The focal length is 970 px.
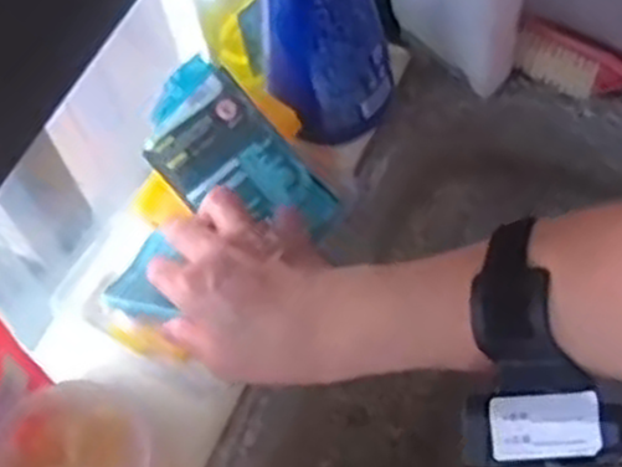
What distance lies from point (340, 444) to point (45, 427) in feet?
0.85

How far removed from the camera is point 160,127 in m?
0.61

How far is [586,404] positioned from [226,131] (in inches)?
11.60

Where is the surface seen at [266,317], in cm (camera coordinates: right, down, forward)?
(-2.1, 3.9, 48.6)

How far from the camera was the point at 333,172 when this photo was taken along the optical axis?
0.66 meters

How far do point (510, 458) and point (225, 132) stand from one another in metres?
0.28

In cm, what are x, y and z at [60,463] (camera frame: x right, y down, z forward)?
(-14.0, 12.7, 58.0)

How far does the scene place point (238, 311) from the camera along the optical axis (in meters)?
0.49

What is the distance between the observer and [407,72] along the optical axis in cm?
72.4

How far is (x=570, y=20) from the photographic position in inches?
26.87

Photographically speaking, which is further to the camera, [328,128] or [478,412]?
[328,128]

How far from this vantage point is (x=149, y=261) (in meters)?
0.61

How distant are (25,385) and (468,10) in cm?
36.4

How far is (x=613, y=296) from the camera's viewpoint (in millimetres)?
384

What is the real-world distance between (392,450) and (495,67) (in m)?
0.31

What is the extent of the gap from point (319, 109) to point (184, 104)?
94mm

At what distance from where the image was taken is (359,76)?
0.63 m

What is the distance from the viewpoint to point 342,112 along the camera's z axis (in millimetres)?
649

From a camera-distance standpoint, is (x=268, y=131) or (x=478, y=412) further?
(x=268, y=131)

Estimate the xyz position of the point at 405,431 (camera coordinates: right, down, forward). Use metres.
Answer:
(0.077, 0.155, 0.794)
